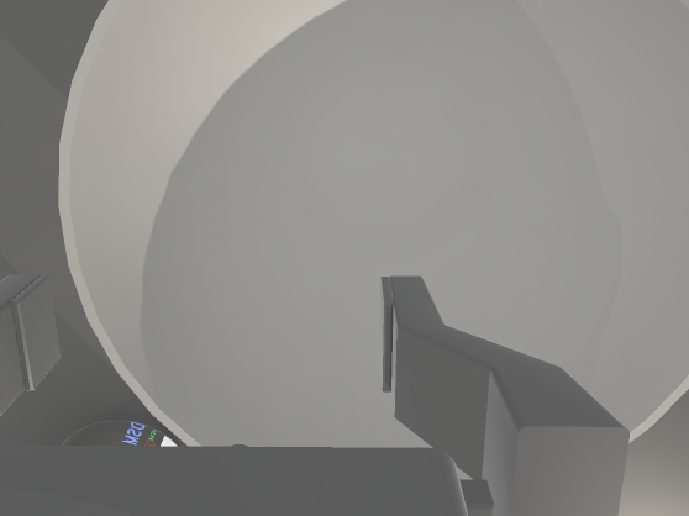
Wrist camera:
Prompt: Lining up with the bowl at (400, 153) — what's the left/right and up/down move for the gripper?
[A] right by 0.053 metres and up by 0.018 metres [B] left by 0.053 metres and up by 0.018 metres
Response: [A]

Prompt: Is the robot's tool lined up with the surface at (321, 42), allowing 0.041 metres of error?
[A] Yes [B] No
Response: [B]

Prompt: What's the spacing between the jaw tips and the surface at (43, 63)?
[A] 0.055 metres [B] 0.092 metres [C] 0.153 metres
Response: [C]

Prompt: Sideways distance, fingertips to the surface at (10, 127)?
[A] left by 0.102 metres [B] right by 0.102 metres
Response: [A]

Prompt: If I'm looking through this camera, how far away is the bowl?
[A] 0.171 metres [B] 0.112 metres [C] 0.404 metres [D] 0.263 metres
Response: [D]

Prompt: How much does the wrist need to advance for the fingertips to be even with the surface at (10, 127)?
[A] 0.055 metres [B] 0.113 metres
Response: [B]

